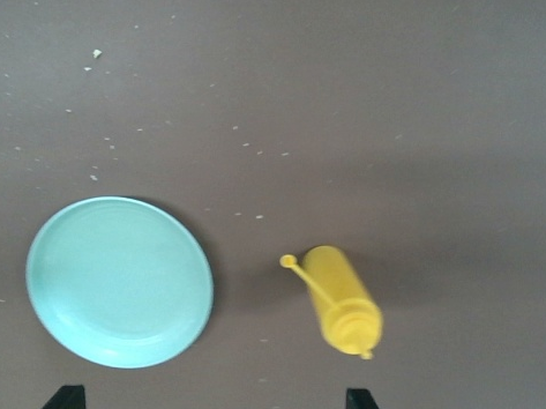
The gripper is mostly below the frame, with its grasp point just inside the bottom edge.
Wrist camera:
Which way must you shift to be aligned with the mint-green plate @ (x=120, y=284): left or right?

Should be left.

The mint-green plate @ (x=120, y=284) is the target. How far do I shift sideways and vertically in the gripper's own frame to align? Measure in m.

The sideways and vertical offset from the gripper's axis to the mint-green plate @ (x=120, y=284) is 0.130 m left and 0.034 m down.

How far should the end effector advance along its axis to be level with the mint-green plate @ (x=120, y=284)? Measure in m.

Approximately 0.334 m.

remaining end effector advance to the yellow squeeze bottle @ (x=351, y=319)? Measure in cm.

The yellow squeeze bottle @ (x=351, y=319) is 18.1 cm ahead.

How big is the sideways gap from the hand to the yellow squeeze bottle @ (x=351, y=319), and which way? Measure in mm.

Approximately 92 mm right.

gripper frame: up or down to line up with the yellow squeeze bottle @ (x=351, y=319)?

For pointing at the yellow squeeze bottle @ (x=351, y=319), the required vertical shift in the gripper frame is down.

